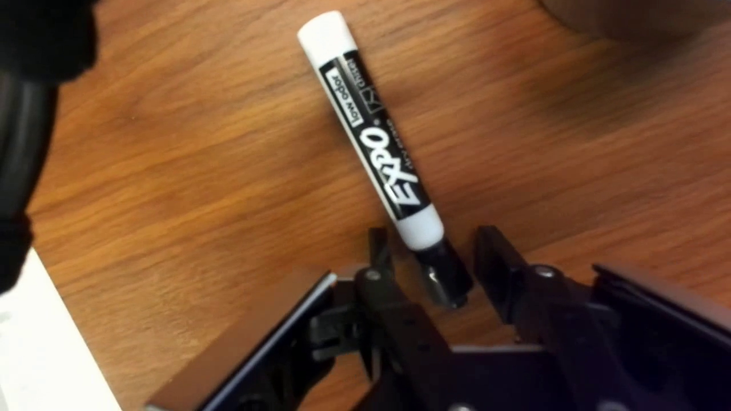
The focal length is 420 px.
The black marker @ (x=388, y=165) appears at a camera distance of 16 centimeters.
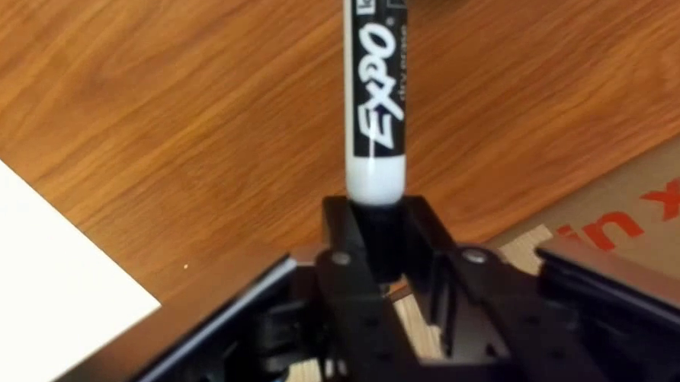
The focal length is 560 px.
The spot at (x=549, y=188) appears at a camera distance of 33 centimeters.
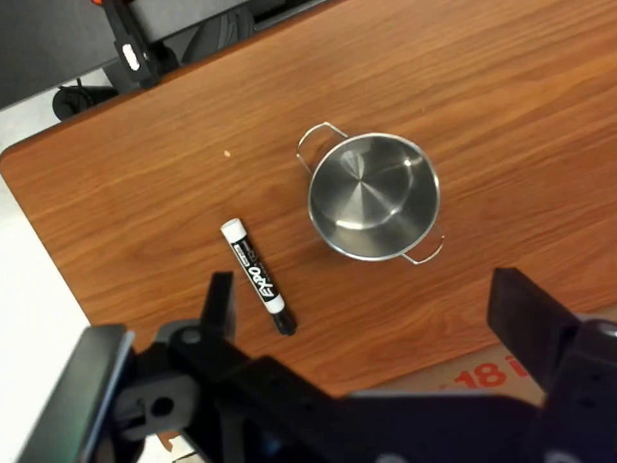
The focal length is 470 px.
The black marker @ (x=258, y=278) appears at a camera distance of 41 centimeters.
